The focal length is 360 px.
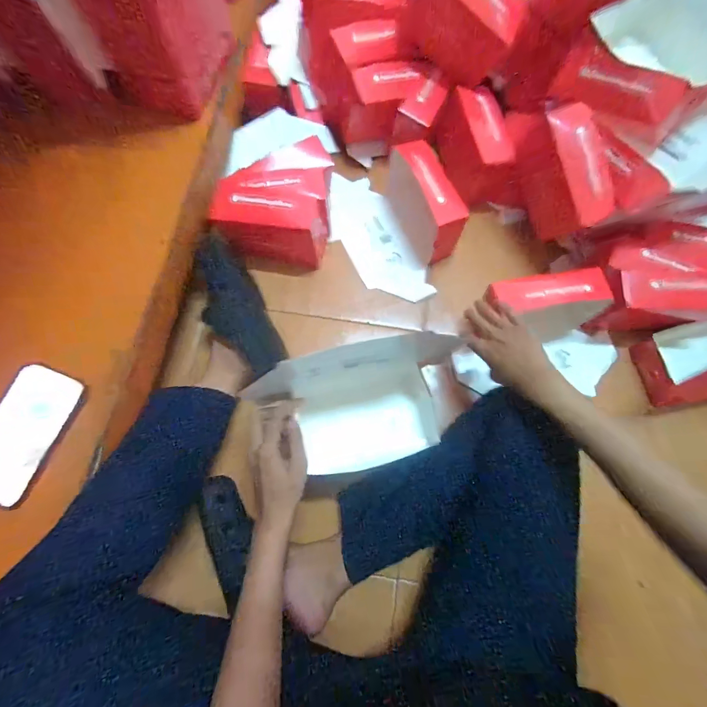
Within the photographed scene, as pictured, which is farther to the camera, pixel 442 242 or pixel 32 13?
pixel 442 242

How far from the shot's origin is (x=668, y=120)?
1.844ft

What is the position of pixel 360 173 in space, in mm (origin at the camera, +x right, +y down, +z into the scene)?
(15, -370, 736)

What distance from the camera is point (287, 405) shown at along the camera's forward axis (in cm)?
47.4

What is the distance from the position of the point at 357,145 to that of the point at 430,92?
0.16 meters

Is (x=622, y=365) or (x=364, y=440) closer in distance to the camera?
(x=364, y=440)

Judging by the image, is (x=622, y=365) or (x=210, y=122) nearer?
(x=210, y=122)

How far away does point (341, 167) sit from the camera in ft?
2.42

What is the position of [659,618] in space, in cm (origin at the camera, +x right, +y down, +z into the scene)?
(45.6, 39.5, 53.3)

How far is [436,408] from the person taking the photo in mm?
636

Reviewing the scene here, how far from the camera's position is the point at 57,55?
0.43 m

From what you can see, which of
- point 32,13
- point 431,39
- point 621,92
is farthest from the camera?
point 431,39

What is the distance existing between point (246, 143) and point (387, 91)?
27.2 cm

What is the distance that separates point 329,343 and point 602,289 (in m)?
0.45

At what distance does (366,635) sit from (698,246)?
2.720 ft

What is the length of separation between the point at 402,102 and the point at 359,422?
0.58m

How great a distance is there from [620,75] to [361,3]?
420mm

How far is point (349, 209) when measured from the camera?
0.72 metres

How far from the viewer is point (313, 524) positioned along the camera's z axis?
20.93 inches

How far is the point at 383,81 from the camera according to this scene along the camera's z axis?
2.118 feet

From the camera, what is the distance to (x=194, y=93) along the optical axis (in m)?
0.55

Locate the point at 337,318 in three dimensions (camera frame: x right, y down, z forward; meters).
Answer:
(-0.030, -0.063, 0.648)

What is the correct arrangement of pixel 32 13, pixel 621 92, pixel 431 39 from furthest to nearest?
pixel 431 39, pixel 621 92, pixel 32 13
